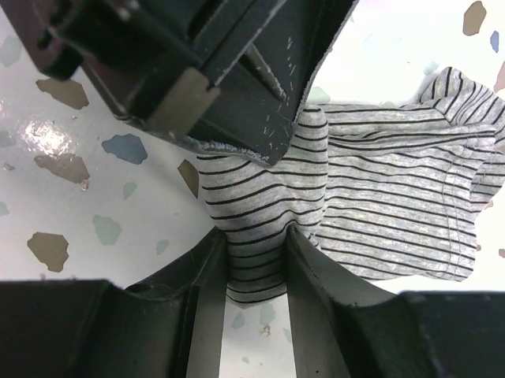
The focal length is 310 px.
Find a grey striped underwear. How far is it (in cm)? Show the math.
Position in the image: (387, 188)
Edges: (340, 104), (387, 278)
Size in the image = sqrt((387 - 340)^2 + (278 - 104)^2) = 180 px
Physical size: about 9.5 cm
Distance from the camera = focal length * physical size / size in the image = 310 * 9.5 / 180 = 16.4 cm
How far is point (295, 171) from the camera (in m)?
0.130
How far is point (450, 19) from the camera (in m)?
0.165
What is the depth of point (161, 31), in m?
0.035
